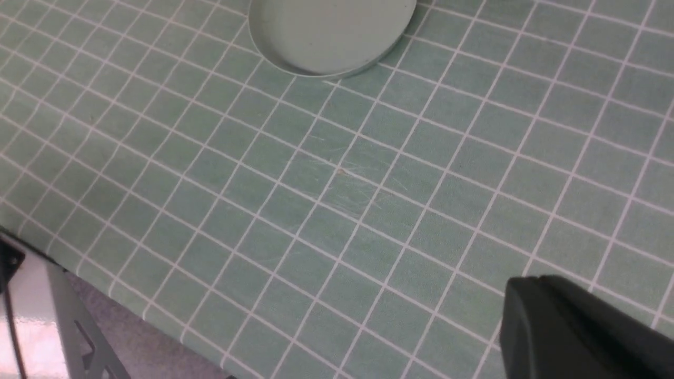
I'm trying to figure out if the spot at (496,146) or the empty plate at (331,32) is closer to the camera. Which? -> the spot at (496,146)
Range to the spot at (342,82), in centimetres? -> 50.0 cm
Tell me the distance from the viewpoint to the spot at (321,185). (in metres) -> 0.464 m
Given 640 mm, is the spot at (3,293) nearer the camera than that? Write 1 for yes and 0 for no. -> 1
